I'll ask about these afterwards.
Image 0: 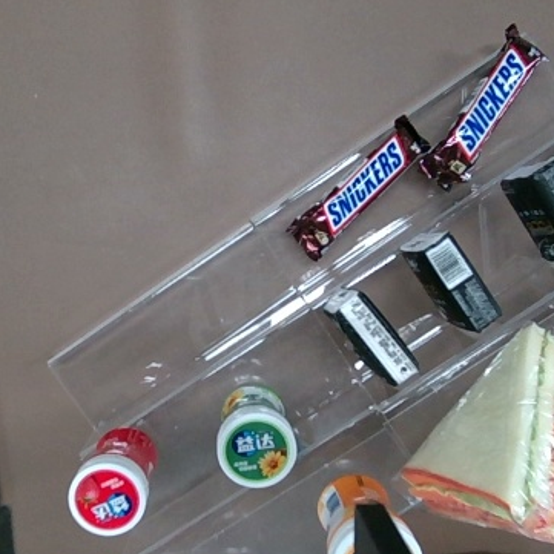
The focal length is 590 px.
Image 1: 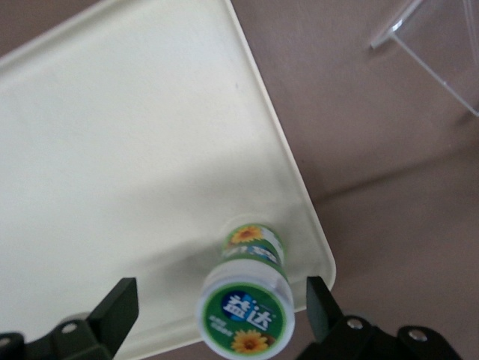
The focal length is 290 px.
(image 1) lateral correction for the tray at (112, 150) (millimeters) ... 95 to the left
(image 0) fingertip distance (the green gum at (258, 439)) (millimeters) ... 256
